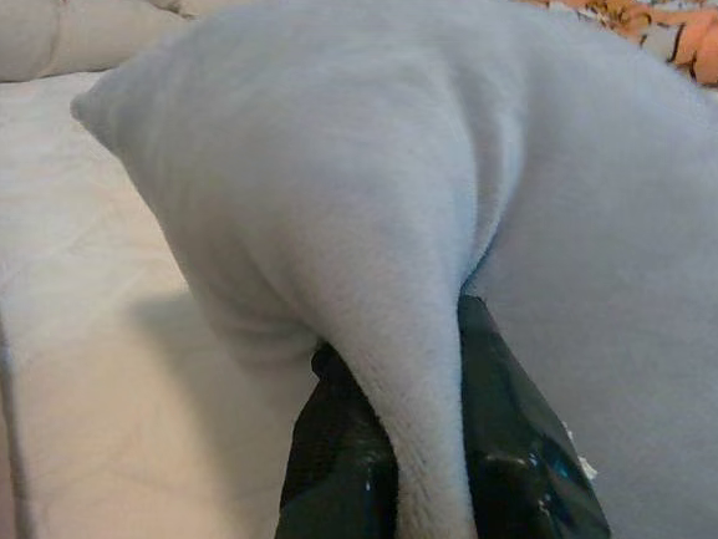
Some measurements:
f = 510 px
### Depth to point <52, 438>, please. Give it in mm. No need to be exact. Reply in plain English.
Roughly 300 millimeters.

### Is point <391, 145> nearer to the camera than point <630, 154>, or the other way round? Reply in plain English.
Point <391, 145> is in front.

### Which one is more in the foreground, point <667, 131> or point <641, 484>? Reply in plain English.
The closer one is point <641, 484>.

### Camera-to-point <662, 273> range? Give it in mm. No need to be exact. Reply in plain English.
100 millimeters, roughly.

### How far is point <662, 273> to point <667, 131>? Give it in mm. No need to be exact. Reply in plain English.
Roughly 40 millimeters.

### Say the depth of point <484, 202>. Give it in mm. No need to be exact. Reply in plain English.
Roughly 99 millimeters from the viewpoint.

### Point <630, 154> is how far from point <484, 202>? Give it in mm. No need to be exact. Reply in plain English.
Roughly 42 millimeters in a straight line.

